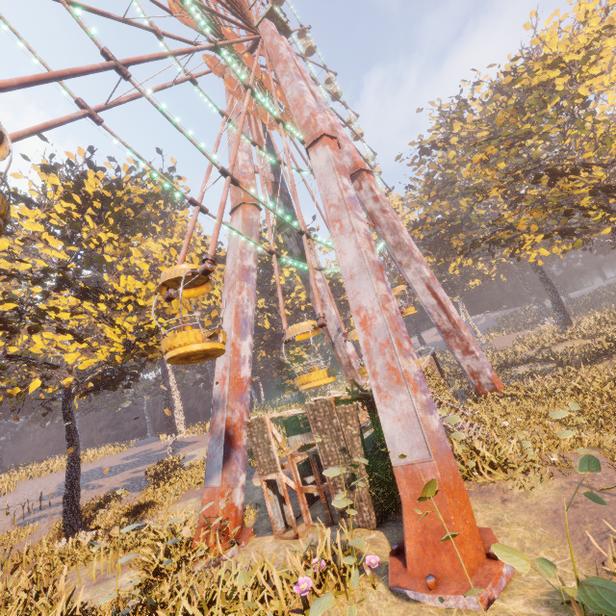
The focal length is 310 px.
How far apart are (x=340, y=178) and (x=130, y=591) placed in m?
15.7

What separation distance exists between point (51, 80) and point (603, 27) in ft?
78.2

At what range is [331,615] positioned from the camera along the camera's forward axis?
242 inches

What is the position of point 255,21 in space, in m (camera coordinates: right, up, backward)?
(-3.39, 18.49, -19.89)

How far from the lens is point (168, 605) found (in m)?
7.31

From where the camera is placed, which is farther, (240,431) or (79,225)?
(79,225)

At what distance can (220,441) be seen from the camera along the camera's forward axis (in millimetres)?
12336

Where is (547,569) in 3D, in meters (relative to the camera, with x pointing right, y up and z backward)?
(2.14, -2.34, -2.75)

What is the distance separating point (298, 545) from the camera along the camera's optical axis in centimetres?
970

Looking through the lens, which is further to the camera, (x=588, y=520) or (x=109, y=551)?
(x=109, y=551)

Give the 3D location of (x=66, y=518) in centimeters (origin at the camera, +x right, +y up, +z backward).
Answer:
(-1155, -1007, -1475)

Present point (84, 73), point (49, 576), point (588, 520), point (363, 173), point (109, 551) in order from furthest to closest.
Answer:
point (363, 173) > point (109, 551) > point (49, 576) > point (84, 73) > point (588, 520)

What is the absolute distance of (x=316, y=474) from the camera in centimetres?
1065

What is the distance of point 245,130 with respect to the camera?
1998 centimetres

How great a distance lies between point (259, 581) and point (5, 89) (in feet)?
40.5

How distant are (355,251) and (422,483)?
23.9ft

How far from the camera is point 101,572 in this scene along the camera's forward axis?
1127cm

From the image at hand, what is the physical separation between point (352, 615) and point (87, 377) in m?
16.6

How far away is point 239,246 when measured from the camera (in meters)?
16.4

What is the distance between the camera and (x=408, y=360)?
8742 millimetres

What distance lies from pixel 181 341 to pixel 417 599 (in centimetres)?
756

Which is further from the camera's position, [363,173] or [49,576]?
[363,173]

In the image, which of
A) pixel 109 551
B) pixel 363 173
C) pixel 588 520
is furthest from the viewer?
pixel 363 173
